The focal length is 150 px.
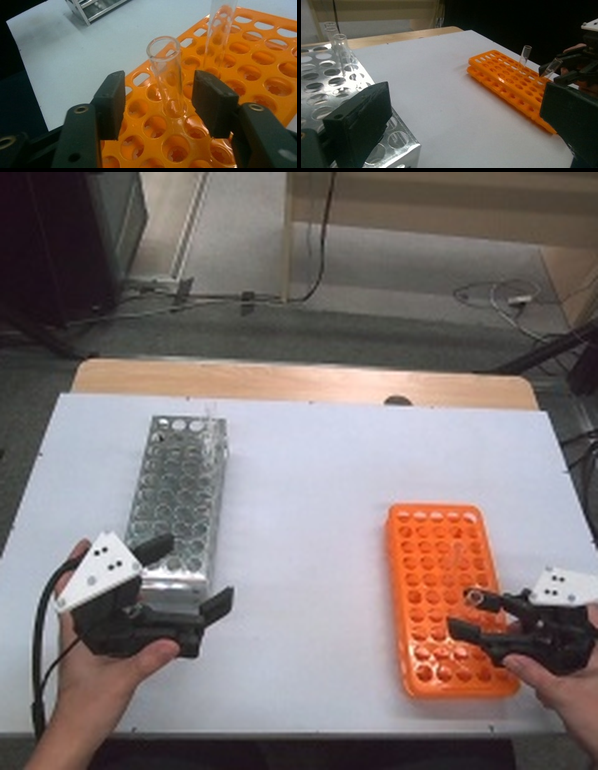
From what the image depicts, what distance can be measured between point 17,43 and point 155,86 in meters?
0.385

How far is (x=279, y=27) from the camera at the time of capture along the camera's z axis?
154mm

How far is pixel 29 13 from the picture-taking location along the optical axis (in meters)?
0.435

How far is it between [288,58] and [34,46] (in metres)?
0.421

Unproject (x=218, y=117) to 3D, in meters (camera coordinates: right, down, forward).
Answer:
(0.035, 0.016, 0.074)

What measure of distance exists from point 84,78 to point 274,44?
241mm

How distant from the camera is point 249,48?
14.6 cm

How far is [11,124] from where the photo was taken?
0.298 metres

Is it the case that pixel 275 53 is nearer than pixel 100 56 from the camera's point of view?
Yes

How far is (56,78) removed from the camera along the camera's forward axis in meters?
0.251

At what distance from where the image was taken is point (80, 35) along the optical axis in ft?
1.032

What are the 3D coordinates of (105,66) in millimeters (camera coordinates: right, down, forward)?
(-68, -28, 245)

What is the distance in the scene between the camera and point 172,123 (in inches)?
4.63

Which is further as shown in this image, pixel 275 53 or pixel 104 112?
pixel 275 53

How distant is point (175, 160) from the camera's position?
0.108m

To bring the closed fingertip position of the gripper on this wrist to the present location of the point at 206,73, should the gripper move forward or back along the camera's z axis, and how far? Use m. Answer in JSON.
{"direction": "back", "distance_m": 0.020}

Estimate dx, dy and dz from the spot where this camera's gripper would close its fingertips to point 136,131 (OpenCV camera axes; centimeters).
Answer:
(-1.8, 3.1, 0.7)

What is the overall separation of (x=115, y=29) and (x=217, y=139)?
273mm

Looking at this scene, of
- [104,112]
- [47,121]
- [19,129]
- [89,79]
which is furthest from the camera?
[19,129]

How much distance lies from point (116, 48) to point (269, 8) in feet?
0.858

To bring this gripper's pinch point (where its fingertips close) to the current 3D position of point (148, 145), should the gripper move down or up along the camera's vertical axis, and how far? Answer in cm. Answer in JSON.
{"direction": "down", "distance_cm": 3.9}

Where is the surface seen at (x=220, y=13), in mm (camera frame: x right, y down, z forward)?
(46, -45, 96)

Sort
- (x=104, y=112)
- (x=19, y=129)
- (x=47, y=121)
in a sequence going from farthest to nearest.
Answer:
(x=19, y=129), (x=47, y=121), (x=104, y=112)

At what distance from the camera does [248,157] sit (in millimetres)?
61

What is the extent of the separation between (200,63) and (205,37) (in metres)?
0.039

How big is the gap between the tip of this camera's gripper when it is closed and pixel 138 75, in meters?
0.053
